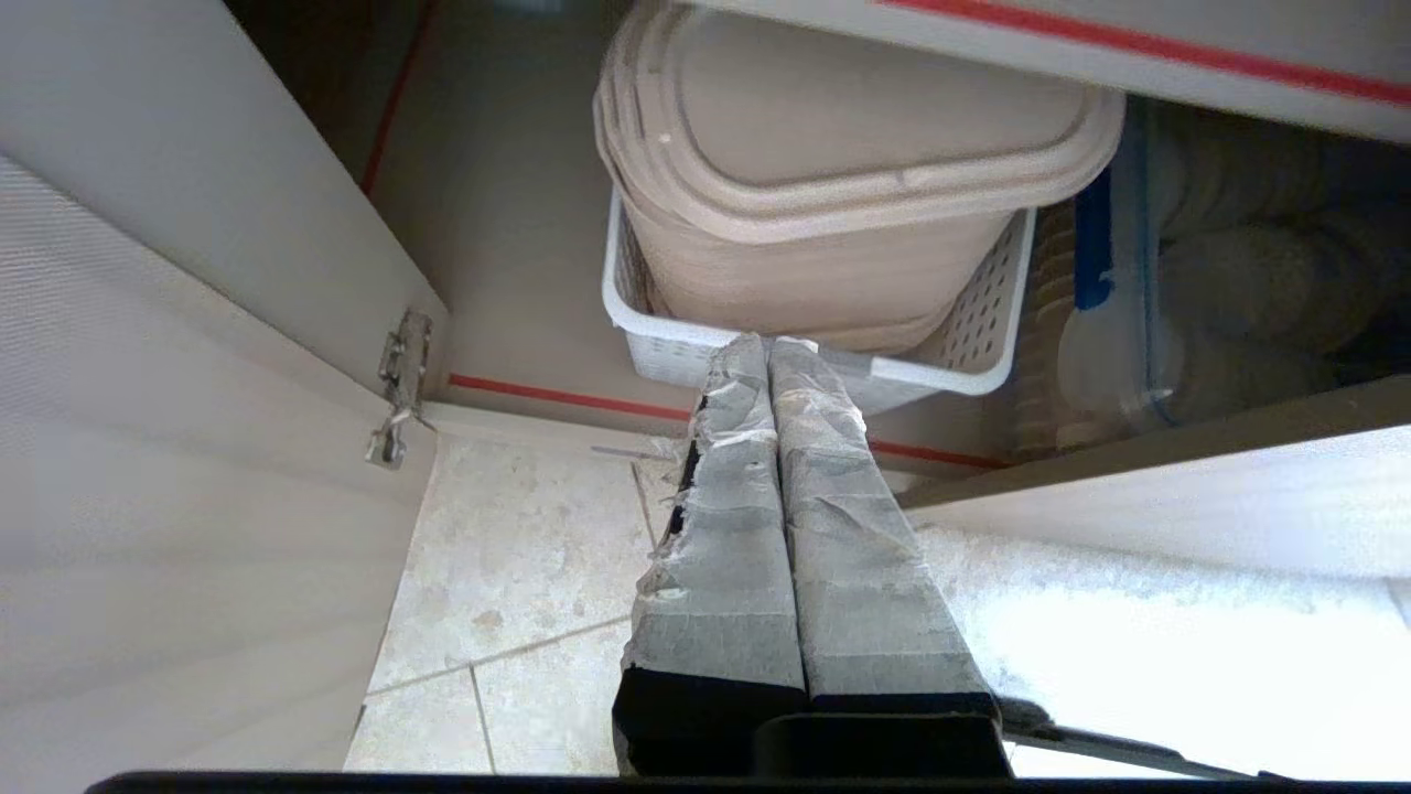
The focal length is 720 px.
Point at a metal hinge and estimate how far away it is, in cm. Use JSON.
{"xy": [409, 343], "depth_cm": 50.9}
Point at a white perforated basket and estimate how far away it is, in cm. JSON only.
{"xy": [967, 365], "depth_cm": 48.6}
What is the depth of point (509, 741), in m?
0.626
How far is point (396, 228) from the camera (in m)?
0.636
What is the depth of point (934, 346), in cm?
54.8
